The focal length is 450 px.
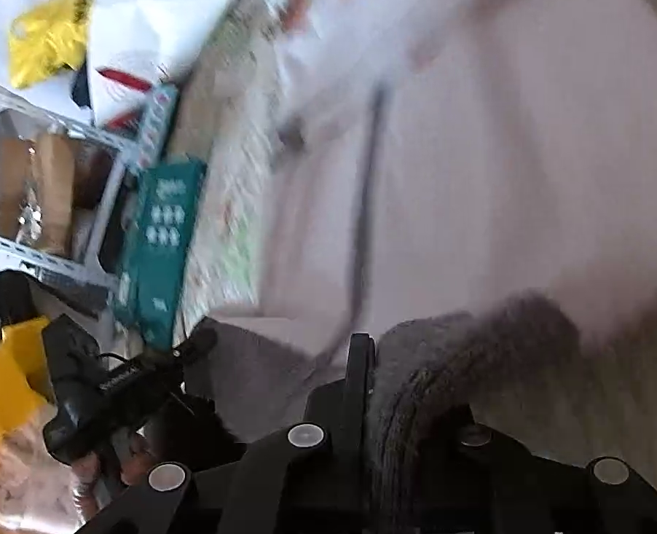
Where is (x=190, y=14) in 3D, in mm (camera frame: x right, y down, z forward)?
(-307, -522, 807)

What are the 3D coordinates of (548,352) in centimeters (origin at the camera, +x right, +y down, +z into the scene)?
(8.3, 3.4, 15.5)

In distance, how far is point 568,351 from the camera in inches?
5.83

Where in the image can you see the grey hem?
(459, 353)

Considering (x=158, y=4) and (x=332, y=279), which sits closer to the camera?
(x=332, y=279)

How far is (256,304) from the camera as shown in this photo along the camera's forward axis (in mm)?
437

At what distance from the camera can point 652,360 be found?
118 millimetres

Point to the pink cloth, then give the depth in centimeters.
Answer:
[530,135], 18.3 centimeters

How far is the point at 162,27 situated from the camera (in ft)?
2.675

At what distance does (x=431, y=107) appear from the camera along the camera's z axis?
0.838 feet

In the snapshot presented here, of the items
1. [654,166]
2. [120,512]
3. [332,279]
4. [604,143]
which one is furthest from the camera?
[332,279]

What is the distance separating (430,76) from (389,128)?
0.047 metres

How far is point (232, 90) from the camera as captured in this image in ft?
2.615

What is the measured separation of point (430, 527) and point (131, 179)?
1.272 meters

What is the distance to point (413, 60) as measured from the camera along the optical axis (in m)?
0.285

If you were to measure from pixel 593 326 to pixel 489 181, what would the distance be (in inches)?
3.56

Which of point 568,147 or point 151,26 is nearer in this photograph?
point 568,147

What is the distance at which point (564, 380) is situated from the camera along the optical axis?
147mm
